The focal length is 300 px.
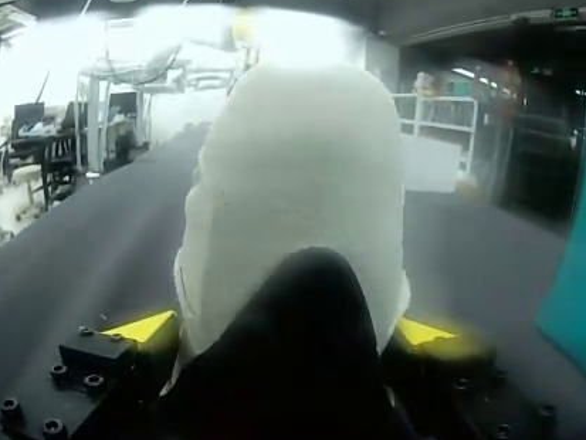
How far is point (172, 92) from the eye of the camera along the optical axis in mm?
3115

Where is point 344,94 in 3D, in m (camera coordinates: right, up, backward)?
(0.014, 0.033, -0.073)

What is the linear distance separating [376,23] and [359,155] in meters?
5.607

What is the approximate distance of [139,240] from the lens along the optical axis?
0.748ft

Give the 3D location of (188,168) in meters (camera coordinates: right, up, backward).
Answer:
(-0.201, 0.099, -0.544)

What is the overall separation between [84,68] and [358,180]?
7.003 ft

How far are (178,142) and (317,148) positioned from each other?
1.040 m

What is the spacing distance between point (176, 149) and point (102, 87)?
1506 mm

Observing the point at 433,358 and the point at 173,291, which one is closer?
the point at 433,358

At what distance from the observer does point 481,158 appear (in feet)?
9.703

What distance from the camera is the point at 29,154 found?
152.5 cm

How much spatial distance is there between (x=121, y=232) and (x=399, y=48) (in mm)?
5617

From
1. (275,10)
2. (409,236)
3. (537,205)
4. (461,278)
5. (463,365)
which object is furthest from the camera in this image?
(275,10)

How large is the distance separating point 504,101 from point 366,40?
108.02 inches

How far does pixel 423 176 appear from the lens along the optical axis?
516 mm

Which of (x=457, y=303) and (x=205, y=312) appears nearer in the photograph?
(x=205, y=312)

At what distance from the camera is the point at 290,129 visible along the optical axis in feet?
0.240

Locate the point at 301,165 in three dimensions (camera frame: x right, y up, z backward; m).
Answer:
(0.002, 0.014, -0.074)

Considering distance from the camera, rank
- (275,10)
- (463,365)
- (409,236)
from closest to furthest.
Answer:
(463,365) → (409,236) → (275,10)

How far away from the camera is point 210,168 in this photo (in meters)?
0.078

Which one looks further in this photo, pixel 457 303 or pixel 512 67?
pixel 512 67

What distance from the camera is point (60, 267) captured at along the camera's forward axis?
168mm

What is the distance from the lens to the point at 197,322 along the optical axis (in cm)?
8.4
